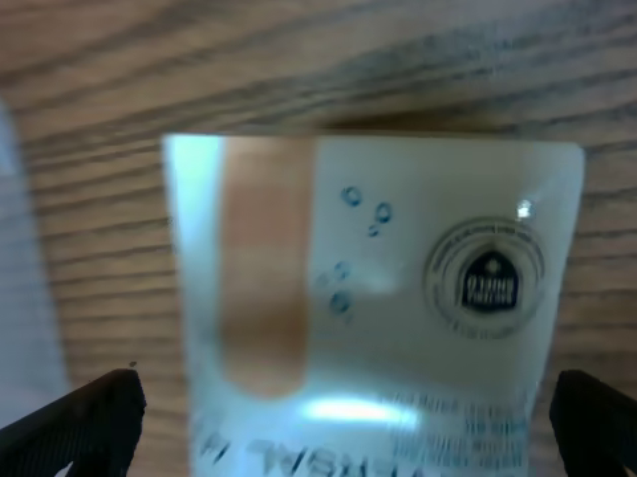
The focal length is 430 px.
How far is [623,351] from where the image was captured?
108mm

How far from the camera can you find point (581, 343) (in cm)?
11.0

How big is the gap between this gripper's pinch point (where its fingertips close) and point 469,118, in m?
0.073

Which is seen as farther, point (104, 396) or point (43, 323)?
point (43, 323)

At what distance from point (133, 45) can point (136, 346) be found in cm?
9.4

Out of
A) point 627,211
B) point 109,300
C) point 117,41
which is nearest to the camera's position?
point 627,211

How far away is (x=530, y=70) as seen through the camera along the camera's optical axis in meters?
0.099

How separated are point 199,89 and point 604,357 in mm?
132

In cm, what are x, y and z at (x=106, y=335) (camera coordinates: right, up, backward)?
(-7.2, -3.3, -15.0)

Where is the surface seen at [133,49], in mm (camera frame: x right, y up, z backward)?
(-52, 53, -123)

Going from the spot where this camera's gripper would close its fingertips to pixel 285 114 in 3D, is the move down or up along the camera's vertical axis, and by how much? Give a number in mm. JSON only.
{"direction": "up", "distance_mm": 68}

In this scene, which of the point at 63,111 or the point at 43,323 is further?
the point at 43,323

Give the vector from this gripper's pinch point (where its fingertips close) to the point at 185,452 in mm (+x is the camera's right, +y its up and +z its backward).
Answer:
(-52, -41, -59)

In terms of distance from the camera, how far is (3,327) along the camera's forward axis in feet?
0.525

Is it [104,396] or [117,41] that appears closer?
[104,396]

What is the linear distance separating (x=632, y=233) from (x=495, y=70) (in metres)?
0.052

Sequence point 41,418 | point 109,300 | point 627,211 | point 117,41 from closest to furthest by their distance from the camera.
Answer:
point 41,418 → point 627,211 → point 117,41 → point 109,300

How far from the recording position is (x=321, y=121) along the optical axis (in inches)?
4.50

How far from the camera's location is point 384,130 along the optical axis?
0.111 meters

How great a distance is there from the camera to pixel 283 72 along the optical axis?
0.374 ft

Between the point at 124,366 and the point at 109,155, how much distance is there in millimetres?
72

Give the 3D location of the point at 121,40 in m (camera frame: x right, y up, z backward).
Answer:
(-0.055, 0.056, -0.123)

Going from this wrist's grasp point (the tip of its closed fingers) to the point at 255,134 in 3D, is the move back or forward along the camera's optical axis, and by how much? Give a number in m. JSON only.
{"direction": "forward", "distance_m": 0.025}

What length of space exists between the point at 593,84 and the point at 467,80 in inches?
1.13

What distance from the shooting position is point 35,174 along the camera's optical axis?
142mm

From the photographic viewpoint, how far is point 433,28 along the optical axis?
102mm
